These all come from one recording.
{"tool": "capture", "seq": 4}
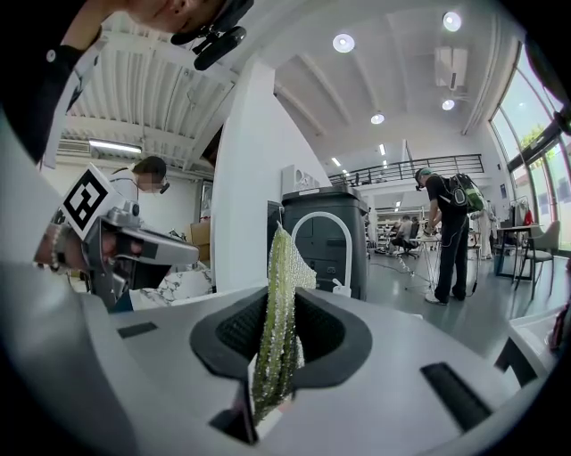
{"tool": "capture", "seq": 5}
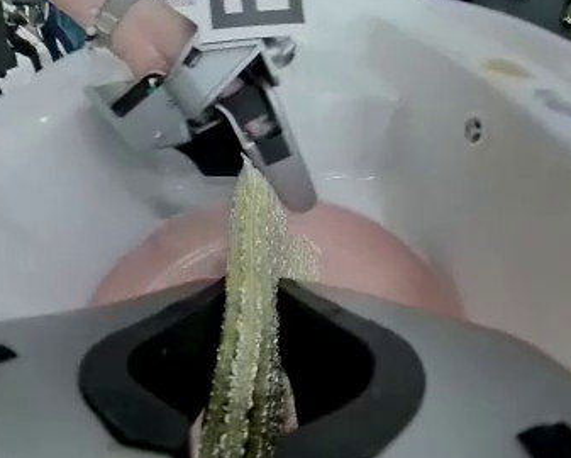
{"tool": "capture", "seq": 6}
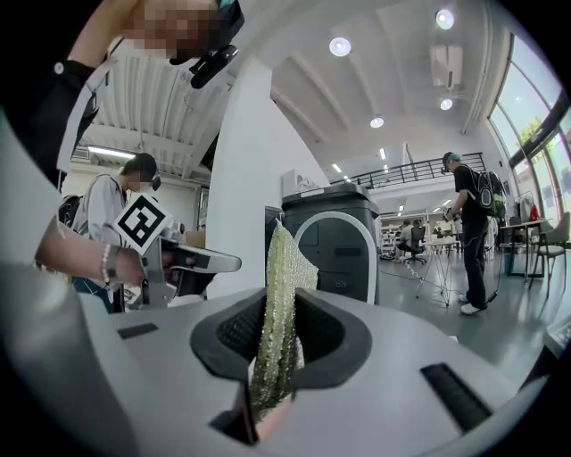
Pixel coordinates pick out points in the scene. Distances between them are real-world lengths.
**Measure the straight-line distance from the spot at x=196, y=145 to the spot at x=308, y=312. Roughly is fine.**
I'd say 2.87 meters.

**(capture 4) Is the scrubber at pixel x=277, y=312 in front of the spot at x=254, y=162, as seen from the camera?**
Yes.

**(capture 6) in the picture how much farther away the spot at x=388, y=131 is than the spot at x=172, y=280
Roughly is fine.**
The spot at x=388, y=131 is farther by 3.62 meters.

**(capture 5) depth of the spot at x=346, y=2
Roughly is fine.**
It's roughly 0.31 meters from the lens.

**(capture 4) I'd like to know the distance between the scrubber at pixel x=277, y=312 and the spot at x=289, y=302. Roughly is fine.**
Roughly 0.01 meters.

